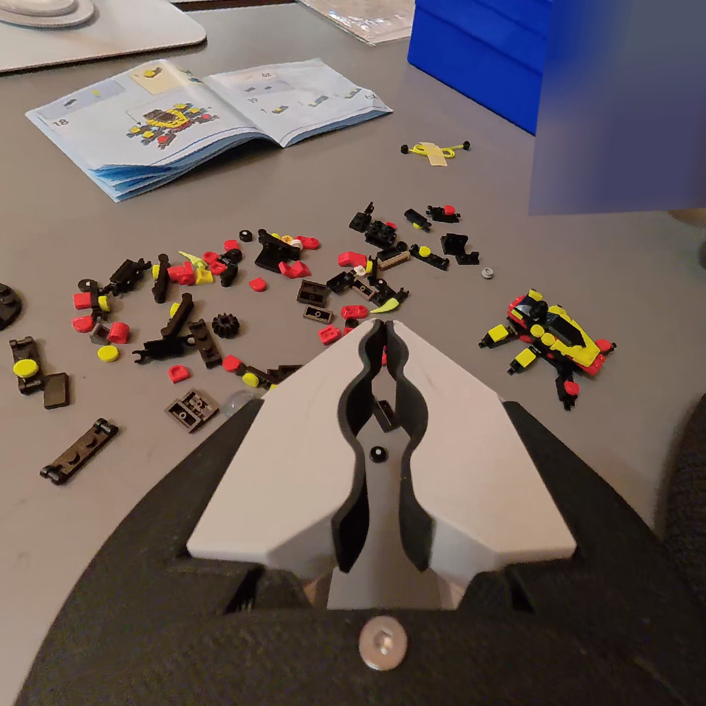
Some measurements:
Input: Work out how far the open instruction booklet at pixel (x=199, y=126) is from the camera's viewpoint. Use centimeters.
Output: 29.0 cm
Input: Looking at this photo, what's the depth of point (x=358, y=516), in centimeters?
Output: 7.0 cm
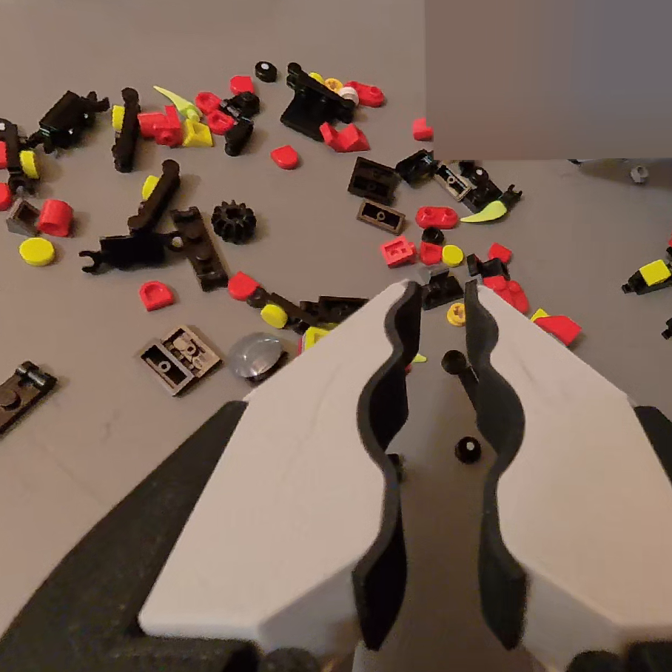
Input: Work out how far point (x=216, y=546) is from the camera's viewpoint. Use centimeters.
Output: 7.6 cm
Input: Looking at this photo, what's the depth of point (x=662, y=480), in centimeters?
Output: 7.4 cm
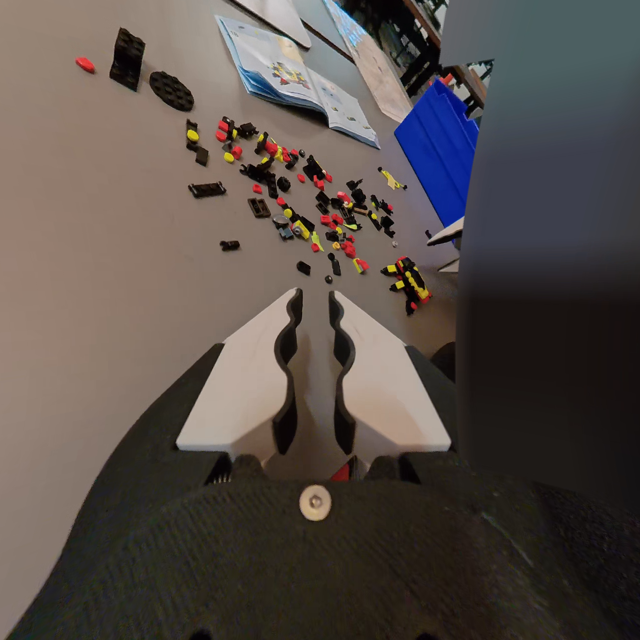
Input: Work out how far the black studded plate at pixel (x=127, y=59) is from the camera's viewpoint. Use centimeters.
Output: 19.2 cm
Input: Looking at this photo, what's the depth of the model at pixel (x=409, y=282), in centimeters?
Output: 33.8 cm
